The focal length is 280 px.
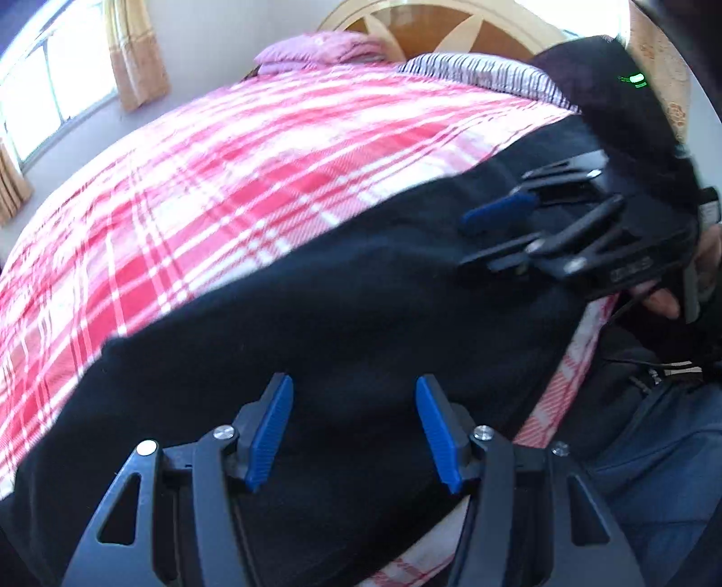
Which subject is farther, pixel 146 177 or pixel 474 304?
pixel 146 177

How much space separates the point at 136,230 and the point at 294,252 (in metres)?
0.200

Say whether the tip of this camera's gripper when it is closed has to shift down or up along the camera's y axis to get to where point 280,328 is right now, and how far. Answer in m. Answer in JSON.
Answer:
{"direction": "up", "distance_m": 0.025}

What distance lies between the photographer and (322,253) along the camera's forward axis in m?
0.156

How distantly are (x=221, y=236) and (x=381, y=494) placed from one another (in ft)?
0.642

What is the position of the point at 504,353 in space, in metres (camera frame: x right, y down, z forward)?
(0.078, 0.024, 0.125)

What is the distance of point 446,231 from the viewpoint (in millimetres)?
170

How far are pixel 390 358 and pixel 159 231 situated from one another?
234 mm

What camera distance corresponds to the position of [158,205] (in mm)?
236

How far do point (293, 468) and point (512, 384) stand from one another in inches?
4.32

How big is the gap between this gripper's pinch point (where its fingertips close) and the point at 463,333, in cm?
6.0

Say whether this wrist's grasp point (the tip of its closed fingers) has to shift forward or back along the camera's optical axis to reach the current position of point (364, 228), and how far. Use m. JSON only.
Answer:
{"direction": "forward", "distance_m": 0.041}

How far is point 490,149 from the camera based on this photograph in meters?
0.238

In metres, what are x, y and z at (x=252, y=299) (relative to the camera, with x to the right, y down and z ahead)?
(-0.051, -0.004, 0.135)

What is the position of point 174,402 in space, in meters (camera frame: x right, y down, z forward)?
(-0.086, 0.046, 0.107)

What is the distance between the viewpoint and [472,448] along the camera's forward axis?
0.226 ft

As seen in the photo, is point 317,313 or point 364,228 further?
point 364,228

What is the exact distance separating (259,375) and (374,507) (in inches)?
3.03

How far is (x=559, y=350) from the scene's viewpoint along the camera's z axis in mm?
130

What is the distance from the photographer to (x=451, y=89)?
51.0cm

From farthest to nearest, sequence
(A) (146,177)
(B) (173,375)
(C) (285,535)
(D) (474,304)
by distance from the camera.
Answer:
(A) (146,177)
(D) (474,304)
(B) (173,375)
(C) (285,535)

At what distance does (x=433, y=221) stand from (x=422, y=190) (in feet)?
0.114

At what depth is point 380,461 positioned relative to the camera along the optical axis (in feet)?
0.329

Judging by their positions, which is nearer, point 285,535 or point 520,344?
point 285,535

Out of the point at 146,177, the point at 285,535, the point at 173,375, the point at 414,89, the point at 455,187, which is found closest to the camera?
the point at 285,535

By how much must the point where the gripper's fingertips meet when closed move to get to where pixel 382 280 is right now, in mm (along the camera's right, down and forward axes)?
(16, -49, 15)

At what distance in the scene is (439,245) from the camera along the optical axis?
0.162 m
